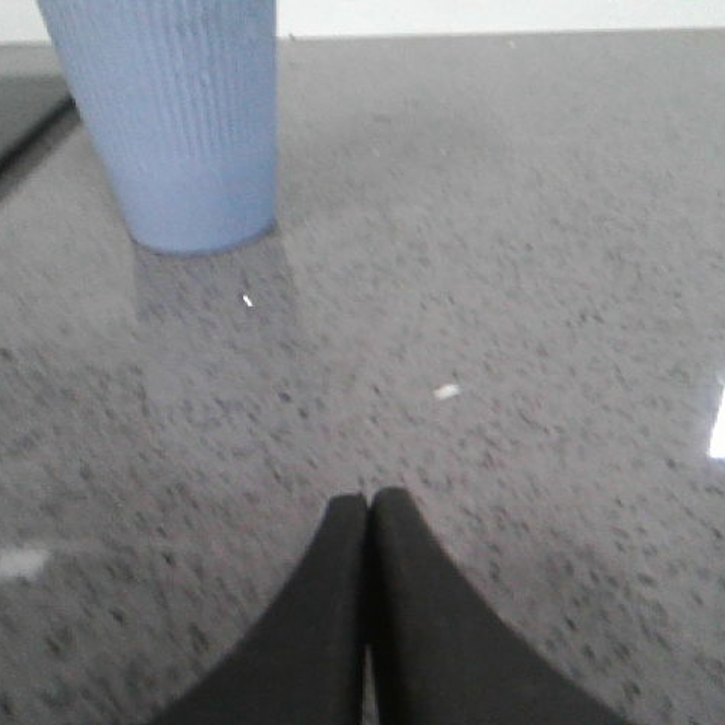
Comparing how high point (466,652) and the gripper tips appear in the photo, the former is lower.
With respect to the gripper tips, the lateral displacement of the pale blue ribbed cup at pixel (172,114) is 2.4 in left.
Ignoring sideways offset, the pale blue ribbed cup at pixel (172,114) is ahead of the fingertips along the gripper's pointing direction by 5.6 in.
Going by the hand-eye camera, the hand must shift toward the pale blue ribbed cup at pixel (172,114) up.
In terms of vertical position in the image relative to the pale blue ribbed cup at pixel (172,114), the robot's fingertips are further down.
